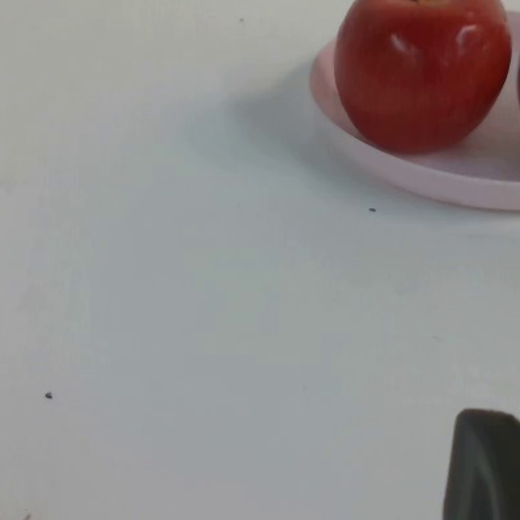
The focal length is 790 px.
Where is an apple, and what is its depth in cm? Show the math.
Location: (423, 41)
Opposite edges: (334, 64), (508, 64)
Apparent size = 508 − 334 = 174 px
Real size ≈ 7.7 cm
Depth = focal length × real size ÷ apparent size = 790 × 7.7 ÷ 174 = 35.0 cm
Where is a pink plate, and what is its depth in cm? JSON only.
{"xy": [499, 169], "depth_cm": 37.7}
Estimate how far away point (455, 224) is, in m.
0.351
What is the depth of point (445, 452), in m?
0.259
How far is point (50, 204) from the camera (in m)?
0.376
